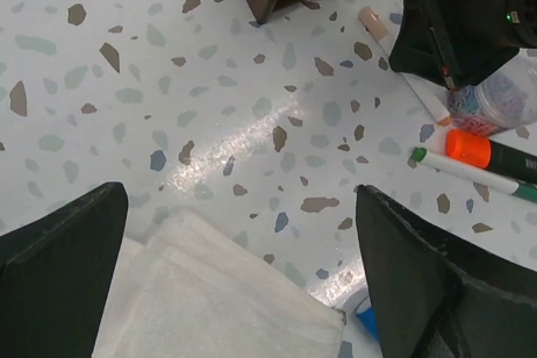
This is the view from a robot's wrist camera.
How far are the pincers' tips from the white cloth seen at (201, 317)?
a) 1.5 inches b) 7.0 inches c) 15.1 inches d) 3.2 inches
b
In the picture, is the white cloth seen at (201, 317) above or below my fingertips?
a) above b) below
b
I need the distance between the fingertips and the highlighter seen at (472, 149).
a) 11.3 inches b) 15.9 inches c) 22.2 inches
a
